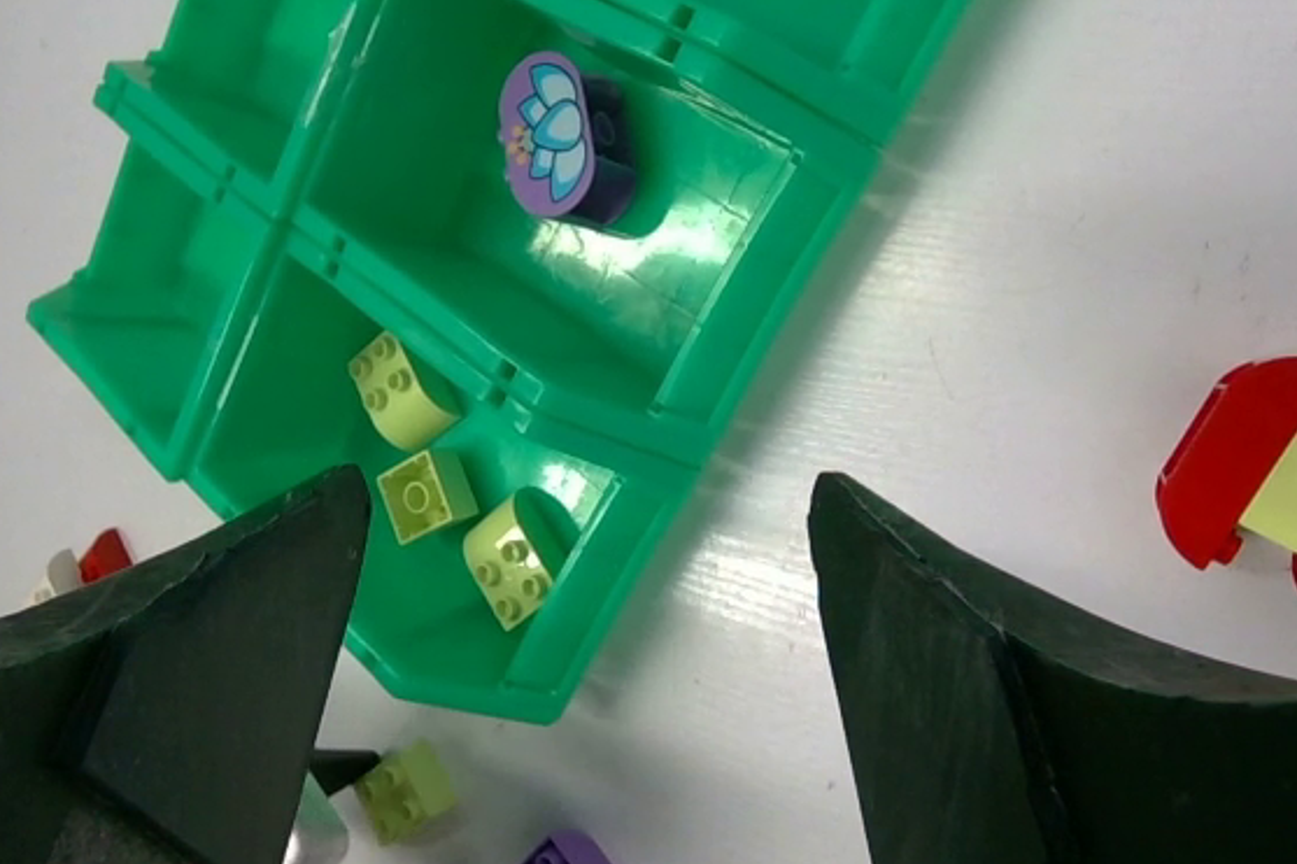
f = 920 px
What camera-frame translation would place the green tray at <310, 201> exactly where the purple lego at <569, 171> is (left/right, up/down, forward/back)? I need it in cm. -> right 9.7, up 1.0 and back 0.5
Does the purple lego at <569, 171> measure over 9.5 cm across? Write 1 for yes and 0 for no. -> 0
